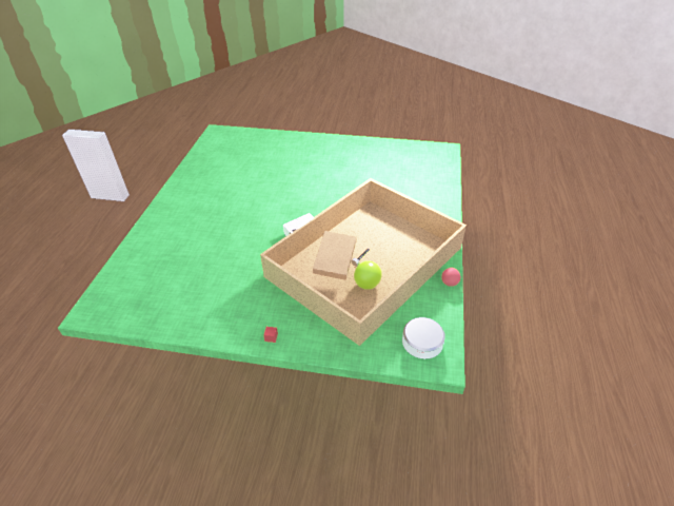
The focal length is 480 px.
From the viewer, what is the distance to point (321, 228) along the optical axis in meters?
1.226

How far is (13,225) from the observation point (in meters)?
2.429

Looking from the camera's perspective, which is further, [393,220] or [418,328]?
[393,220]

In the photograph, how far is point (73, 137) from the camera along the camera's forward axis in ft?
7.599

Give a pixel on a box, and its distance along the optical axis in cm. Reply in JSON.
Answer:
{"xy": [334, 255], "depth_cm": 107.6}

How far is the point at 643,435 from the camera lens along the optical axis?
1586mm

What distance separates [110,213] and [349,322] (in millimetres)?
1967

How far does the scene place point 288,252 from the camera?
1.163 m

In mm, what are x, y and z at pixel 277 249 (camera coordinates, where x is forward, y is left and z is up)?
(1124, 140, 9)

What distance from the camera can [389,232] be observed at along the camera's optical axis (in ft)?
4.108

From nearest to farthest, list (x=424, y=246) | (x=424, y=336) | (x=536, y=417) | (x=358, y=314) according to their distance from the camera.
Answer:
(x=424, y=336)
(x=358, y=314)
(x=424, y=246)
(x=536, y=417)

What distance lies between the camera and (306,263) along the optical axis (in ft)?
3.851

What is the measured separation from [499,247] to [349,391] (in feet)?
3.438

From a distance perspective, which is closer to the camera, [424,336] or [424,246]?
[424,336]

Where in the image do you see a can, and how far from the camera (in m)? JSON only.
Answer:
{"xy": [423, 337], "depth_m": 0.967}

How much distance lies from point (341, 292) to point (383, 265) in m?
0.136

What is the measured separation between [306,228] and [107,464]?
1065 millimetres

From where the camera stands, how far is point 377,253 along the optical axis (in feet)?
3.920

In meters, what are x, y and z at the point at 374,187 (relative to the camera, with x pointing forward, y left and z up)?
(1.305, -0.102, 0.180)
